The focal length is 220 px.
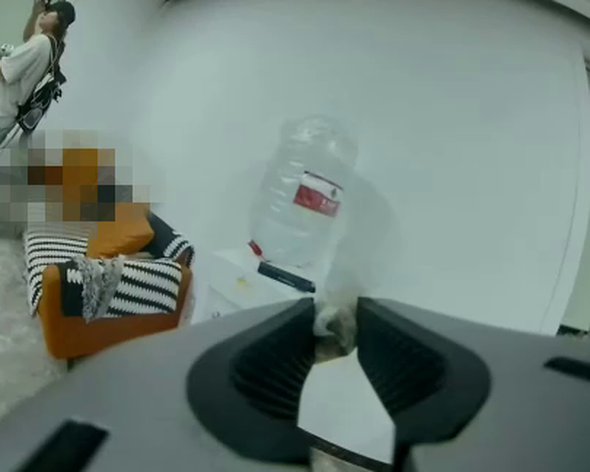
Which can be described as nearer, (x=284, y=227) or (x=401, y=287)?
(x=284, y=227)

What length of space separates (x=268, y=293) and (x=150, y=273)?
0.62 metres

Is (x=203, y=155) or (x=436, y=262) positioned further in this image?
(x=203, y=155)

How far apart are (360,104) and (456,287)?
85.1cm

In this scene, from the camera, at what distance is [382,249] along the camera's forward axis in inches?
30.22

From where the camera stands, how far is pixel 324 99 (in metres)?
0.89

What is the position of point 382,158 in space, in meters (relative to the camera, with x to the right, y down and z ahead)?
(0.339, -0.302, 0.775)

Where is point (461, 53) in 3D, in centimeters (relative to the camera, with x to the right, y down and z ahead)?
(76.0, -84.6, 61.5)

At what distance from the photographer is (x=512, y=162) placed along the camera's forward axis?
0.56m

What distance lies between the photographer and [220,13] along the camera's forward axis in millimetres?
1296

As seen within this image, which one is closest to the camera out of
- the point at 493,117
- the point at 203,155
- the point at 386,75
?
the point at 493,117

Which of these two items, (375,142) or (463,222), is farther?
(375,142)

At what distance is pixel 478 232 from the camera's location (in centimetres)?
62.7

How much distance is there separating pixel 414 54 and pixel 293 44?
698mm

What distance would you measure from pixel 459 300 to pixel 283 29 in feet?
5.64

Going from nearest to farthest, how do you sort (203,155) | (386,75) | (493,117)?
(493,117)
(386,75)
(203,155)

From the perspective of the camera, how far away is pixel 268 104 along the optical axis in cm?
101.2

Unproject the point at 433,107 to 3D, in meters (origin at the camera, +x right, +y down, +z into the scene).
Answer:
(0.565, -0.526, 0.689)

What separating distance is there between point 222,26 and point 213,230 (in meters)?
1.59

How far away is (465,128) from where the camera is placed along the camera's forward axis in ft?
2.09

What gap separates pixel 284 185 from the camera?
617 millimetres

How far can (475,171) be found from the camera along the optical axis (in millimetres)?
627

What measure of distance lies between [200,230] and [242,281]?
0.63 meters
